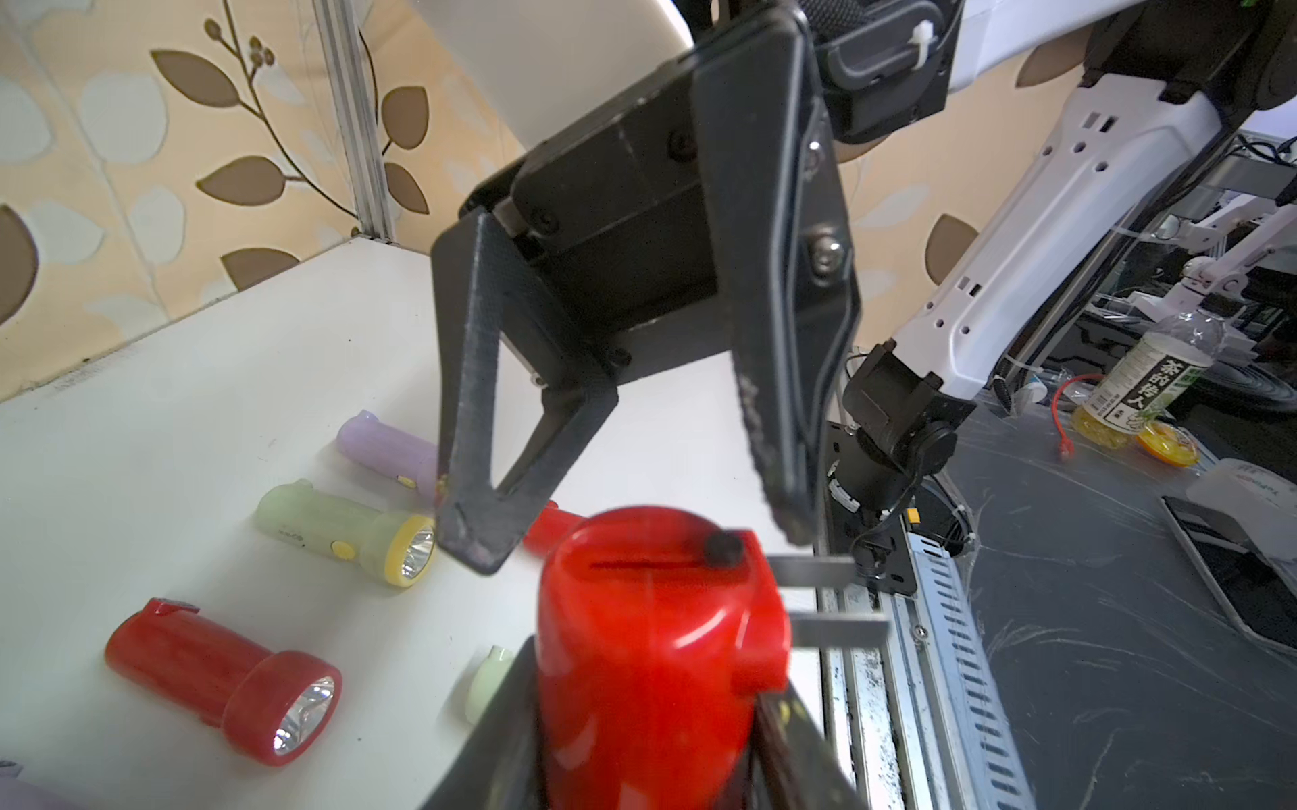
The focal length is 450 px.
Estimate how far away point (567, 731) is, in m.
0.068
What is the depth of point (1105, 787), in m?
0.297
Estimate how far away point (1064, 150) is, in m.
0.295
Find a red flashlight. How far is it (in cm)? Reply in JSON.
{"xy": [259, 693], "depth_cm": 23.5}
